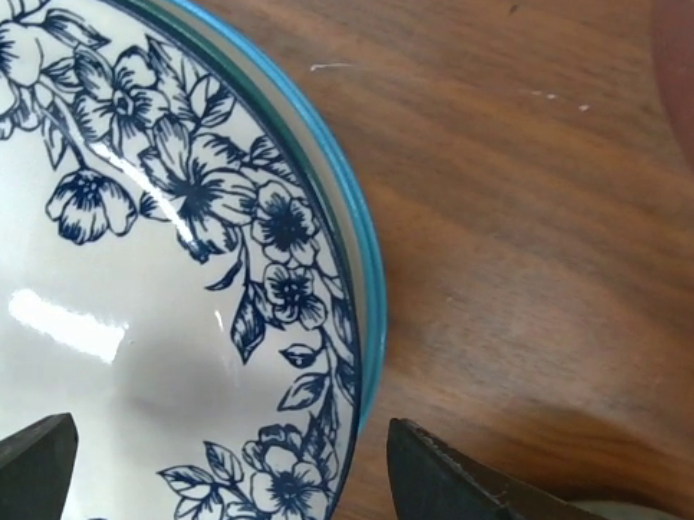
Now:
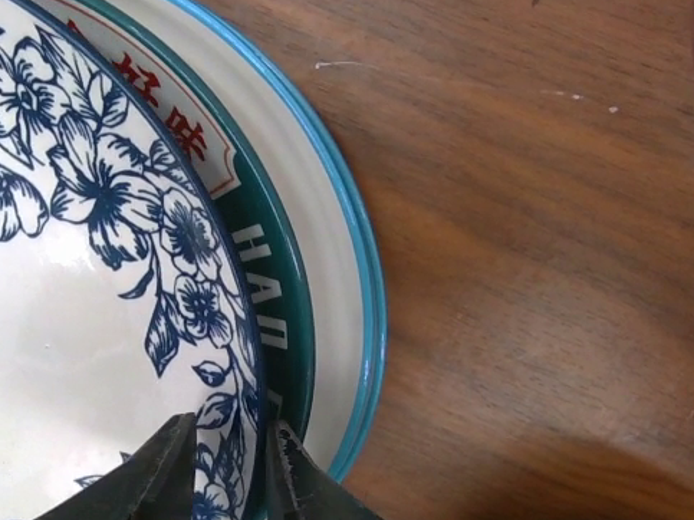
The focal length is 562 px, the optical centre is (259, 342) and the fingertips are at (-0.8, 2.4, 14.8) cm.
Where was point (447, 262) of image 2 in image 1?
[437, 249]
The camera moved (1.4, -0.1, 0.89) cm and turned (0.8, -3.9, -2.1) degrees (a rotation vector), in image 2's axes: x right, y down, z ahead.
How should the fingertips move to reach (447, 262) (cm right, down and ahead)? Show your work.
Same point in image 1: (437, 249)
Lens distortion: small
With the camera's turn undone = (437, 249) rotated by (-0.8, 3.9, 2.1) degrees = (483, 262)
Disparity in x = 483 − 447 = 36 px
Pixels from centre = 483 − 259 = 224 px
Depth = (focal length × move right − pixels from centre × move ahead) ÷ disparity = (562 × 1.4 − 224 × 0.89) ÷ 36 = (786.8 − 199.36) ÷ 36 = 587.44 ÷ 36 = 16.3 cm
Right of the camera = (x − centre x) × depth ÷ focal length = (447 − 259) × 16.3 ÷ 562 = 5.5 cm
Down from the camera = (y − centre y) × depth ÷ focal length = (262 − 342) × 16.3 ÷ 562 = -2.3 cm
Offset = (right, down, depth) − fingertips = (5.5, -2.3, 16.3) − (-0.8, 2.4, 14.8) = (6.3, -4.7, 1.5) cm
If I closed now, would that point be between the fingertips? no
